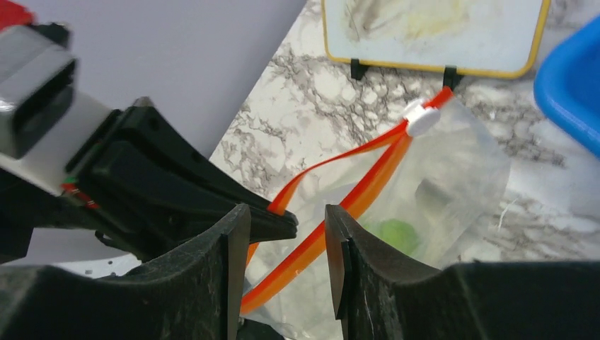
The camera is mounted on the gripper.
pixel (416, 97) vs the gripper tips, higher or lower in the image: Higher.
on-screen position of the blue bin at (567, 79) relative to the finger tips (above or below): Above.
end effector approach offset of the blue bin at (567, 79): 10.7cm.
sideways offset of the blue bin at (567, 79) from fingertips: 20.0cm right.
